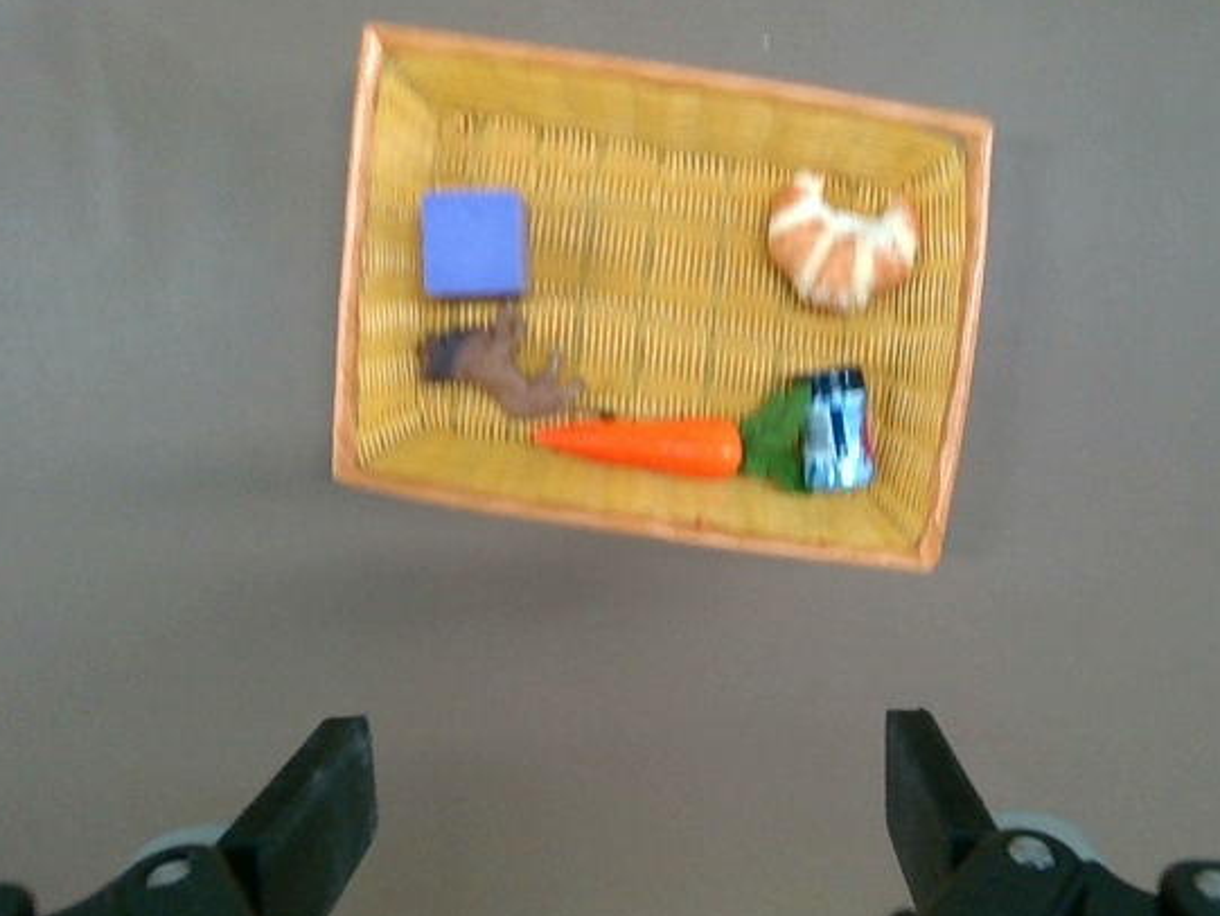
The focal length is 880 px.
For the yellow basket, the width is 397 millimetres.
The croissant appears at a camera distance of 557 millimetres.
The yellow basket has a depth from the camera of 598 millimetres.
